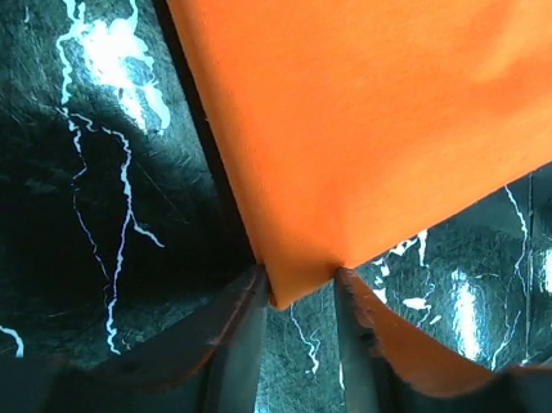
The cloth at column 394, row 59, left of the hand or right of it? Looks like right.
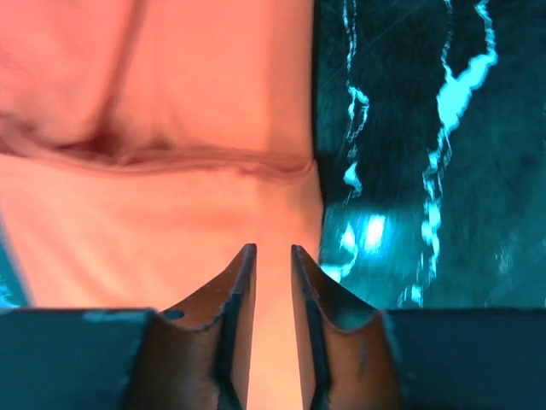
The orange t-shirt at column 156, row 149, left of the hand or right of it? Looks like left.
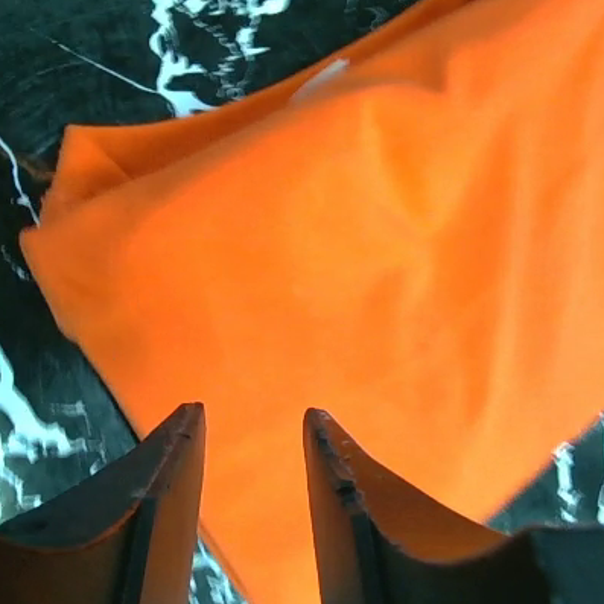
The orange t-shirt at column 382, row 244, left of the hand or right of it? Looks like right.
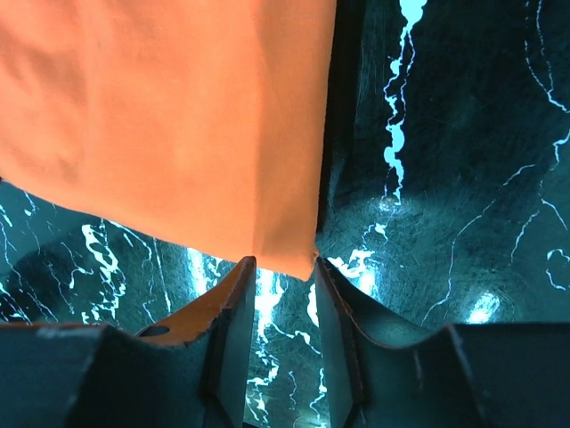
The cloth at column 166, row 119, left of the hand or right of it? Looks like left.
